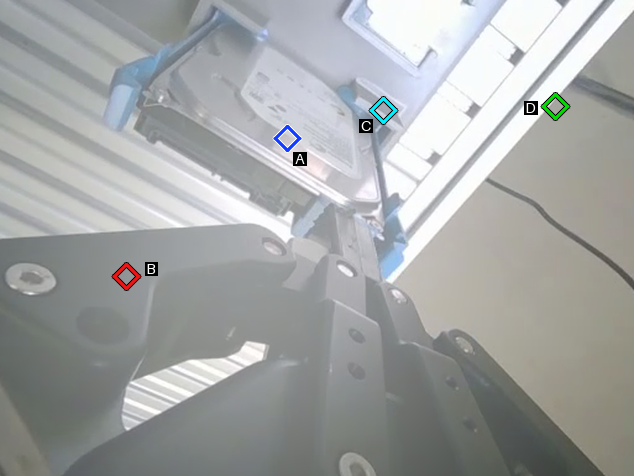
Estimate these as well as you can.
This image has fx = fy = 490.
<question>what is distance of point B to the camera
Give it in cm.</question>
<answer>8.2 cm</answer>
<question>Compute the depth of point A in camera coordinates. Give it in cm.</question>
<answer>19.0 cm</answer>
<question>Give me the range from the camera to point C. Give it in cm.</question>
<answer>29.5 cm</answer>
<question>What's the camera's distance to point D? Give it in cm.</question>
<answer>112.1 cm</answer>
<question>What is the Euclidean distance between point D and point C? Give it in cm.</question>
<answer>99.7 cm</answer>
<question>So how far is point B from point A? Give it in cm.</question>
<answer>11.8 cm</answer>
